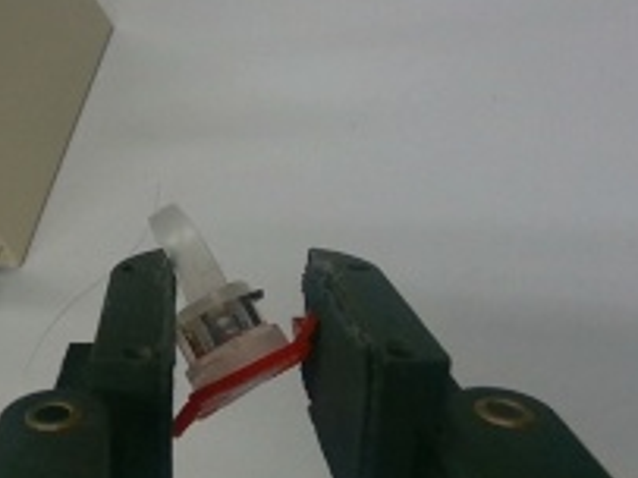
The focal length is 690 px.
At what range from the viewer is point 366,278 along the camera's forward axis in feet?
0.323

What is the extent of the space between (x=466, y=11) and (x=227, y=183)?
9.9 centimetres

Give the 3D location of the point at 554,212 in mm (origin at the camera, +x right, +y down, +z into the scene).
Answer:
(63, -7, 203)

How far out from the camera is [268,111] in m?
0.253

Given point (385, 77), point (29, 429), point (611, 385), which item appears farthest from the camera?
point (385, 77)

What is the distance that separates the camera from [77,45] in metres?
0.281

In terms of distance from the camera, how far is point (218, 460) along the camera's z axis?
0.193 meters

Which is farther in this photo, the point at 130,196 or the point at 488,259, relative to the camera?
the point at 130,196

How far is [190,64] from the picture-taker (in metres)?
0.278

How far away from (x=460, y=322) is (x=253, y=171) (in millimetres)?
89

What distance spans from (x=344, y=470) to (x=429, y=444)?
1.2 cm

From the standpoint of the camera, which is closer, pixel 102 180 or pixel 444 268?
pixel 444 268

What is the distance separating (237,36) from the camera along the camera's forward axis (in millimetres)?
278

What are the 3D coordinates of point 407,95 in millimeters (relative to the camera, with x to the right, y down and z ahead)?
(28, -47, 238)

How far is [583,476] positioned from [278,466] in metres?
0.133

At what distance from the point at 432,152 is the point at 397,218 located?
0.97 inches

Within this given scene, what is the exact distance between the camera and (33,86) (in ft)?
0.839

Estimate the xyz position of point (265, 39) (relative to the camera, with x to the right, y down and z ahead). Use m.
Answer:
(-0.022, -0.078, 0.272)

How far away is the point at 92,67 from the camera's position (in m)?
0.292

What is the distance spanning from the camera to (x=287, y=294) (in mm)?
213

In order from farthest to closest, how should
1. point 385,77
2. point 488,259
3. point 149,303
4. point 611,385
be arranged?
1. point 385,77
2. point 488,259
3. point 611,385
4. point 149,303

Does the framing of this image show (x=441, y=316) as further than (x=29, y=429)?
Yes

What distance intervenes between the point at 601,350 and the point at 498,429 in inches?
4.71
